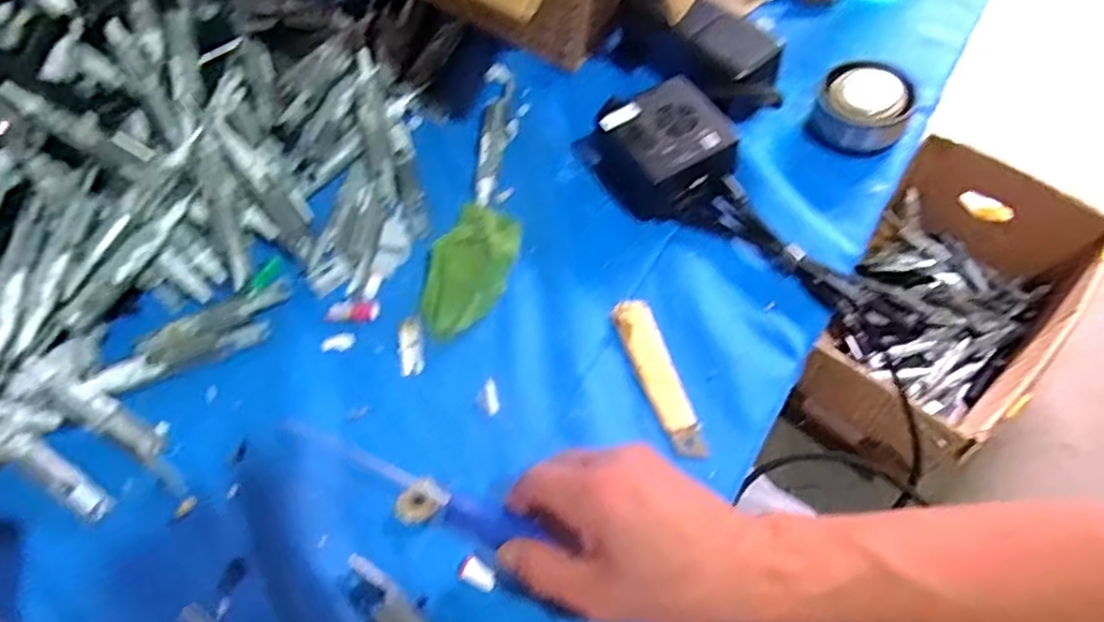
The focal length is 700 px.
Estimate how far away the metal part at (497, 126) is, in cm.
55.2
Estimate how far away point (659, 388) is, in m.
0.441
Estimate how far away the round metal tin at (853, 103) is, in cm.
52.3
